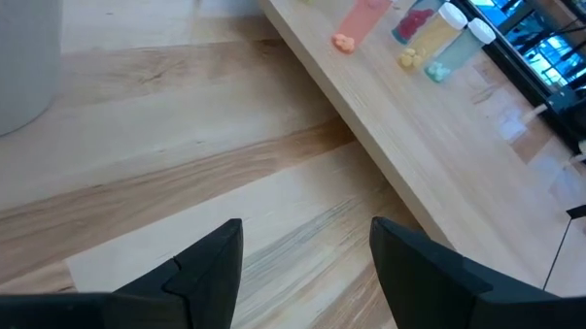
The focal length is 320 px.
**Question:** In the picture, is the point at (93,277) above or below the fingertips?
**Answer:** Below.

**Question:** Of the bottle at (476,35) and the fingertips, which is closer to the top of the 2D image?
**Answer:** The bottle at (476,35).

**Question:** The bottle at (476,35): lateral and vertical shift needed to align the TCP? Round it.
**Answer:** 17 cm right and 8 cm up.

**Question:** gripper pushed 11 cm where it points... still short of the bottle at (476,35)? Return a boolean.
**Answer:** True

